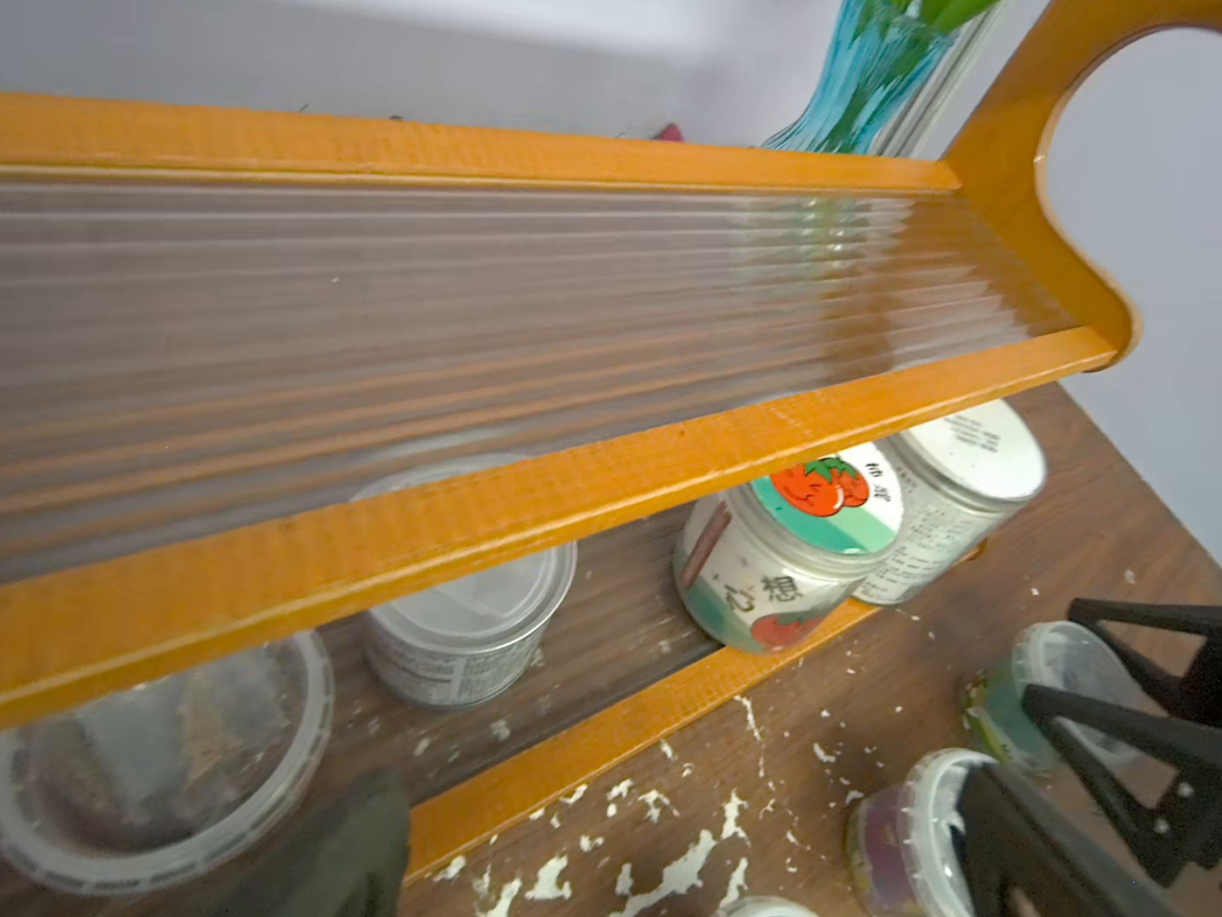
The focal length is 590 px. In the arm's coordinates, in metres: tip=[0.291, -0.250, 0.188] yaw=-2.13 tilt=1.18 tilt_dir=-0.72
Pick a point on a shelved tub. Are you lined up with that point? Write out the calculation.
Shelved tub: pixel (156, 761)
Going straight down, the gripper lands at: (514, 895)
Error right in the image: about -0.104 m
Error up in the image: about 0.017 m
Image right, in the arm's axes = (cos(yaw), sin(yaw)) = (cos(-2.13), sin(-2.13)) = (-0.531, -0.848)
Image up, in the arm's axes = (-sin(yaw), cos(yaw)) = (0.848, -0.531)
Move = error right * image right + error up * image up = -0.104 * (-0.531, -0.848) + 0.017 * (0.848, -0.531) = (0.070, 0.079) m
New position = tip + move = (0.291, -0.250) + (0.070, 0.079) = (0.361, -0.171) m
Distance to move = sqrt(0.070^2 + 0.079^2) = 0.106 m
Lined up (within 0.02 m)? 0.106 >= 0.02, so no
